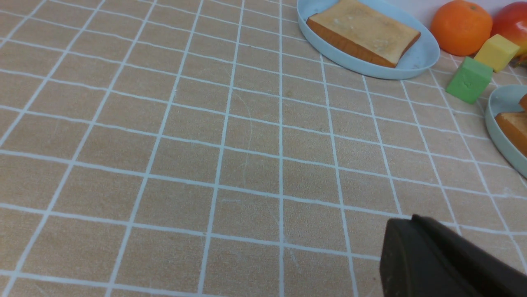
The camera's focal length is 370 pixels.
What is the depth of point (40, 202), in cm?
22.5
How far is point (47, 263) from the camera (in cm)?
20.6
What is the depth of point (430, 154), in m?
0.354
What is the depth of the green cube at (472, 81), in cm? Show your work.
True span ~ 3.6 cm
Edge pixels: (456, 72), (484, 88)
Span in the image = sqrt((484 - 456)**2 + (88 - 72)**2) = 32 px
Depth = focal length * true span / span in the image = 370 * 3.6 / 32 = 41.6 cm
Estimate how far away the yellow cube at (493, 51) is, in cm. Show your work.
True span ~ 3.9 cm
Edge pixels: (483, 44), (509, 61)
Span in the image = sqrt((509 - 483)**2 + (61 - 44)**2) = 31 px
Depth = focal length * true span / span in the image = 370 * 3.9 / 31 = 46.5 cm
